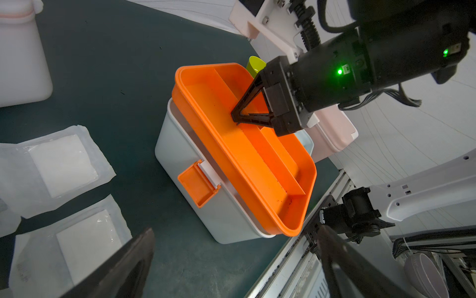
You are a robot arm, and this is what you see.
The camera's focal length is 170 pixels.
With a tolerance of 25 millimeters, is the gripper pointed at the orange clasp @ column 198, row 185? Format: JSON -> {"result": false}
